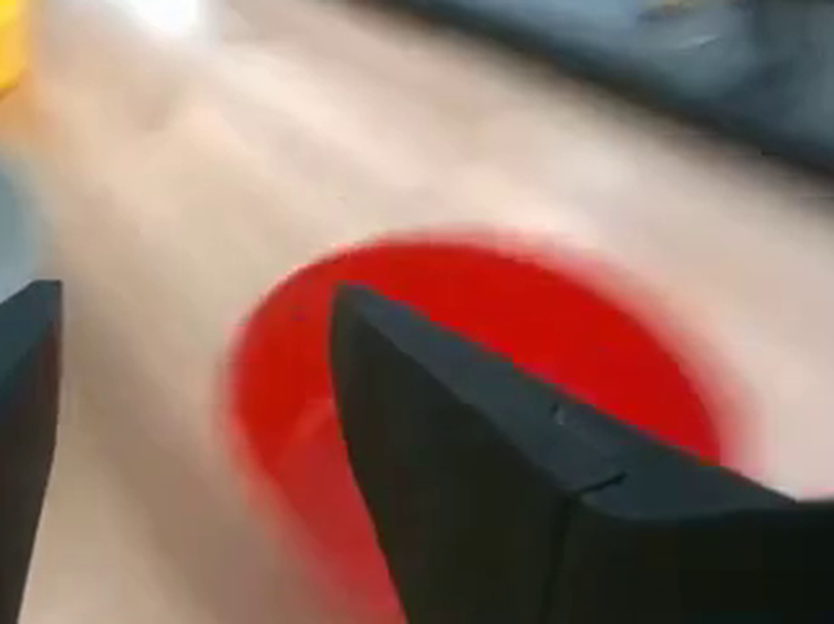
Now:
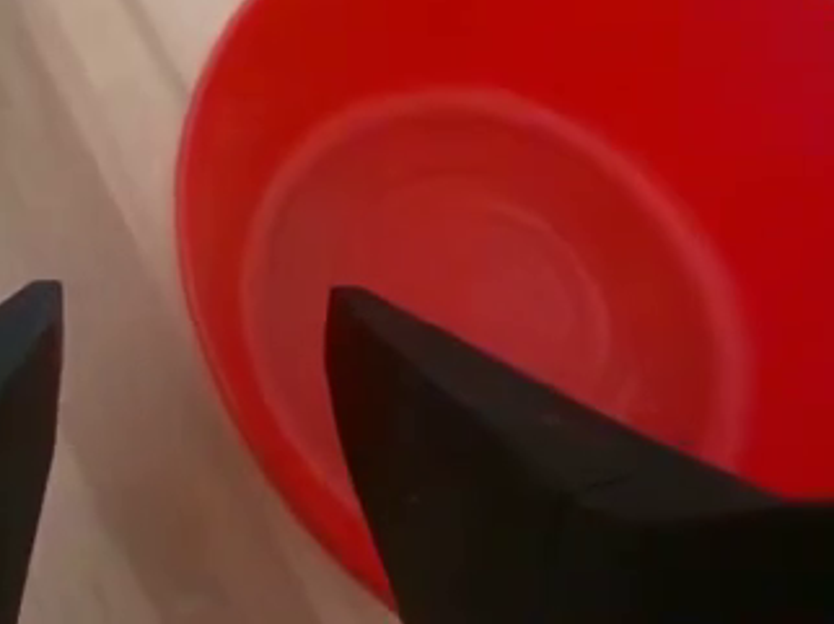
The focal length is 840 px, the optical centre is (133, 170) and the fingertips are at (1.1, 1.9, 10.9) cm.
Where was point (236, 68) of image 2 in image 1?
[251, 357]
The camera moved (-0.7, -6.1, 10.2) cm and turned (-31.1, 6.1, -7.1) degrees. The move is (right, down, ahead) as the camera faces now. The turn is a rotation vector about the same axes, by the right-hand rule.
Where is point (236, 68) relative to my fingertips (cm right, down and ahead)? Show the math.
Match in image 1: (251, 357)
Lens distortion: small
With the camera's turn undone = (251, 357) rotated by (31.1, -6.1, 7.1) degrees = (166, -103)
Shift in y = -103 − 68 = -171 px
Pixels from centre = -103 − 170 = -273 px
Depth = (focal length × move down − pixels from centre × move ahead) ÷ shift = (840 × (-6.1) − (-273) × 10.2) ÷ (-171) = (-5124 − (-2784.6)) ÷ (-171) = -2339.4 ÷ (-171) = 13.7 cm
Right of the camera = (x − centre x) × depth ÷ focal length = (236 − 133) × 13.7 ÷ 840 = 1.7 cm
Down from the camera = (y − centre y) × depth ÷ focal length = (68 − 170) × 13.7 ÷ 840 = -1.7 cm
Offset = (right, down, depth) − fingertips = (1.7, -1.7, 13.7) − (1.1, 1.9, 10.9) = (0.6, -3.6, 2.8) cm
Would closing now pinch that exact spot? no
